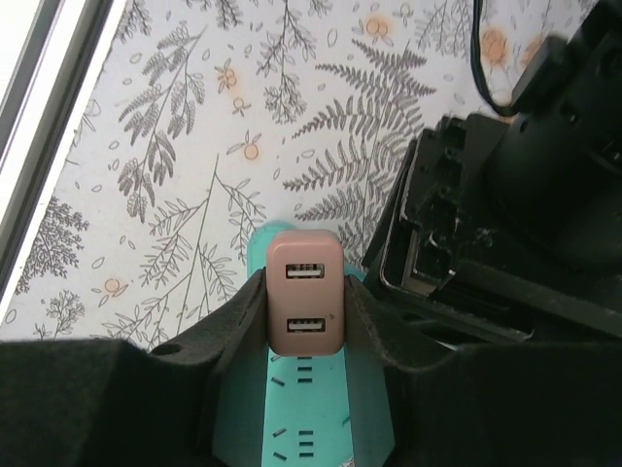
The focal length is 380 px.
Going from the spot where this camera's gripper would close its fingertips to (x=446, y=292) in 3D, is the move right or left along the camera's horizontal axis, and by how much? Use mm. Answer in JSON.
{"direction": "right", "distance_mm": 44}

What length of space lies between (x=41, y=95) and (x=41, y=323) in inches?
4.72

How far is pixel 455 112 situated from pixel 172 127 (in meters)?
0.174

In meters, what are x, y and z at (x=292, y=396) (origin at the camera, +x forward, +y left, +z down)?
(0.201, 0.011, 0.087)

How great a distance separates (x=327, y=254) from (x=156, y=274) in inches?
5.13

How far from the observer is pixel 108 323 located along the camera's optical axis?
8.29 inches

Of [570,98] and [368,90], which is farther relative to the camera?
[368,90]

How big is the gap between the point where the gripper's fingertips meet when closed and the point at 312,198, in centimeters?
9.0

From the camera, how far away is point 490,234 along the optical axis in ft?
0.375

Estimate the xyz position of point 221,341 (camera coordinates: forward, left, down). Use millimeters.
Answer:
(80, 19, 23)

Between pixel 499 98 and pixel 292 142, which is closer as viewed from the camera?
pixel 292 142

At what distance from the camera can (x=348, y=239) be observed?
23.7 cm

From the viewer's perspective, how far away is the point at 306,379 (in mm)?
201

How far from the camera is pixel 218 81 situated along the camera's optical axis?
21.4 cm

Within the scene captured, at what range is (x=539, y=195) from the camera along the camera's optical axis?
104 mm

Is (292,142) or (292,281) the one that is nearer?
(292,281)

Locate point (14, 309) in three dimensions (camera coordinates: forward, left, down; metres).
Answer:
(0.200, 0.158, 0.041)

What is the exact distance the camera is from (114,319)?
0.693 ft

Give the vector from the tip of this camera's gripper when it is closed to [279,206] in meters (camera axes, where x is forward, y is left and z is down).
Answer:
(0.077, 0.018, -0.034)

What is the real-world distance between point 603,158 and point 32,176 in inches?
9.50

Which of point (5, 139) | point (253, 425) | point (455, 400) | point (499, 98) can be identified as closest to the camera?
point (455, 400)

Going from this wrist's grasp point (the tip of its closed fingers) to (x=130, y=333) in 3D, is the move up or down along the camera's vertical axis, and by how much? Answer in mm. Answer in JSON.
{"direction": "down", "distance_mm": 38}

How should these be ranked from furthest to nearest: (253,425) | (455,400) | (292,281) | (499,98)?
(499,98) → (292,281) → (253,425) → (455,400)

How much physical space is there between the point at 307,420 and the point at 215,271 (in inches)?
3.78

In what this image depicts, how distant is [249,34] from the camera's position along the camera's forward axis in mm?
215

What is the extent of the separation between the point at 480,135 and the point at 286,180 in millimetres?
115

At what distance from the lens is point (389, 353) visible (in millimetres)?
72
